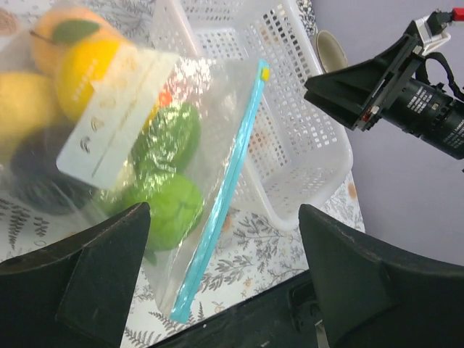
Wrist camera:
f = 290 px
How far do the arm's fingertips sit from the wrinkled green fruit at (167, 145), in mm?
102 mm
Should the jaws be shifted right to match up with the food at (175, 199)? Answer yes or no.
no
I need to line up with the white rectangular label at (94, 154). How far sideways, in mm?
89 mm left
How far does the TCP still need to travel forward to reach the level of the white rectangular label, in mm?
54 mm
I want to know how far the food at (175, 199) is from the camera. Measure in mm.
231 mm
